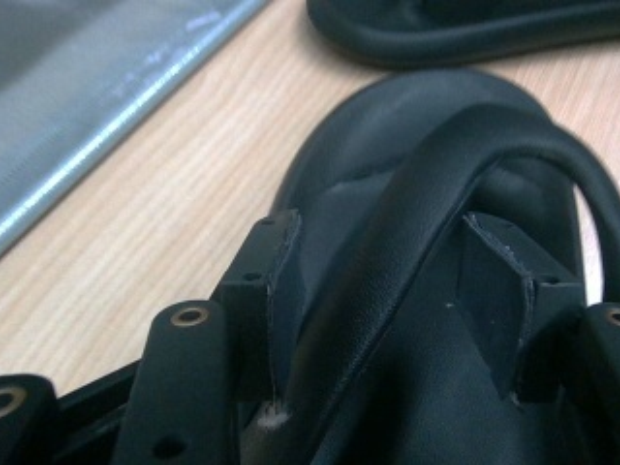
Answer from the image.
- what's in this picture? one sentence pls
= A black gripper is positioned over a black sandal on a light wood-grain surface.
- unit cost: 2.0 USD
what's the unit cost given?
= 2.0 USD
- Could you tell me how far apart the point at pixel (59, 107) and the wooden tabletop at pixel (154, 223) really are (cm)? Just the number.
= 8.8
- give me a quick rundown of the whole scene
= Black gripper fingers reach in from the bottom, on either side of a strap on dark footwear that looks like a sandal. Part of another dark item with a similar rounded edge shows at the top. It's all on a pale wood-grain surface, with something grey and shiny in the upper left corner.
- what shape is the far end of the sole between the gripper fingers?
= rounded
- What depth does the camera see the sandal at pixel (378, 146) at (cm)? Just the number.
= 16.9
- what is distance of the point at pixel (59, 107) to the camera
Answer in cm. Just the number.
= 21.7
